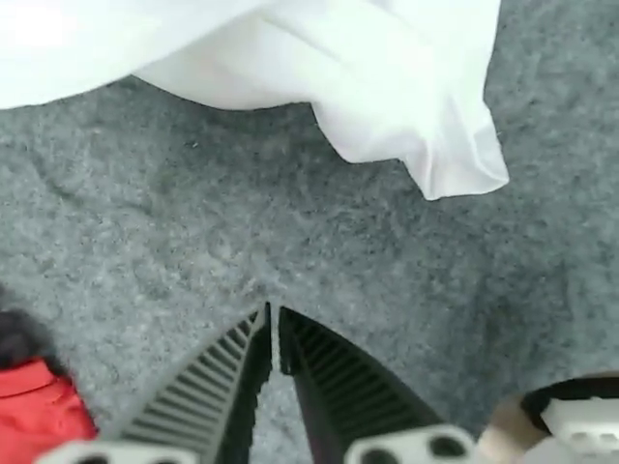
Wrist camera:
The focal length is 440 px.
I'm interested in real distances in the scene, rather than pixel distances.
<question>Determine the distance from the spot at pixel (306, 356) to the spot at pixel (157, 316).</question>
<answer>The distance of the spot at pixel (306, 356) from the spot at pixel (157, 316) is about 0.090 m.</answer>
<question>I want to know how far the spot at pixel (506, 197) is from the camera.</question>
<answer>The distance between the lens and the spot at pixel (506, 197) is 0.152 m.</answer>
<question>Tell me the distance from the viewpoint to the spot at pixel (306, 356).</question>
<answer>From the lens, the spot at pixel (306, 356) is about 0.104 m away.</answer>
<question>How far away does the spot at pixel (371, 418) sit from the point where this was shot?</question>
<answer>The camera's distance to the spot at pixel (371, 418) comes out to 0.083 m.</answer>
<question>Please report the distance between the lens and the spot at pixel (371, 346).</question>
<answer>The camera is separated from the spot at pixel (371, 346) by 0.175 m.</answer>
